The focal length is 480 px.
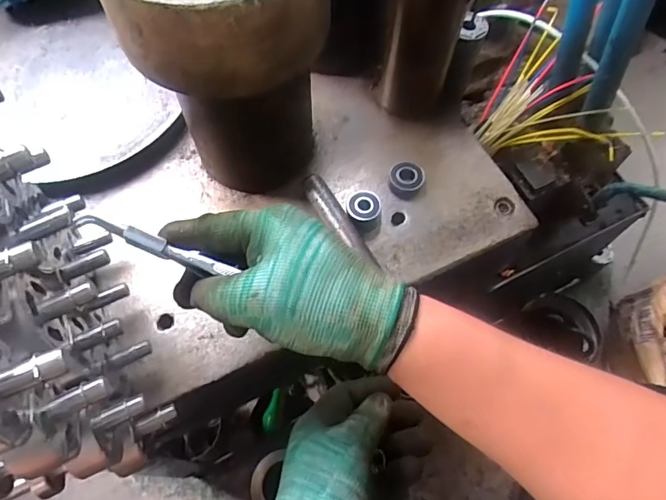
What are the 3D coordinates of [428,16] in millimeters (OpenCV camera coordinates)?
(82, -198, 408)

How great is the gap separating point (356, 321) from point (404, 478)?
0.503 feet

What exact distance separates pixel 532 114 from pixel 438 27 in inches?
8.91

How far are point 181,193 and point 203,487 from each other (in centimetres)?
51.0

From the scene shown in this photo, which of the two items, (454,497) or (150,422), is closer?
(150,422)

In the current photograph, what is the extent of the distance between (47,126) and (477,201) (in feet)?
1.38

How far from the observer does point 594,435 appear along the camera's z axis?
254mm

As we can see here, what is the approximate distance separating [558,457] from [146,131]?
42.9 cm

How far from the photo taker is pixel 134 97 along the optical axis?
0.48m

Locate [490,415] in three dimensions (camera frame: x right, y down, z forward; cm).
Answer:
(8.8, 9.2, 26.7)

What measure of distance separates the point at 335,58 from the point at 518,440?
0.42 meters

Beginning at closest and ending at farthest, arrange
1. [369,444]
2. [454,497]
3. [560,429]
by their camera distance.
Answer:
[560,429] → [369,444] → [454,497]

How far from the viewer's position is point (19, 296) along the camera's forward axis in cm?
24.7

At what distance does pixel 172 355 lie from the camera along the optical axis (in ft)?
1.28

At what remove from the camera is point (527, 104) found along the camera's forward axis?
0.56 m

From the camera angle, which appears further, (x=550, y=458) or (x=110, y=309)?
(x=110, y=309)

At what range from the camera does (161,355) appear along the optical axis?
15.33 inches

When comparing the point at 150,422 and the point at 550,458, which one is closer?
the point at 550,458

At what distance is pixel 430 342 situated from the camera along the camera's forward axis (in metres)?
0.27

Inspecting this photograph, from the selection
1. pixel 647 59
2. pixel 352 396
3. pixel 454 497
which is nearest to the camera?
pixel 352 396

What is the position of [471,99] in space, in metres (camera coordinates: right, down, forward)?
(0.192, -0.209, 0.667)

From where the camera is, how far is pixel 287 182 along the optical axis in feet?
1.52

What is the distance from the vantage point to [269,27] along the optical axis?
27.8 cm
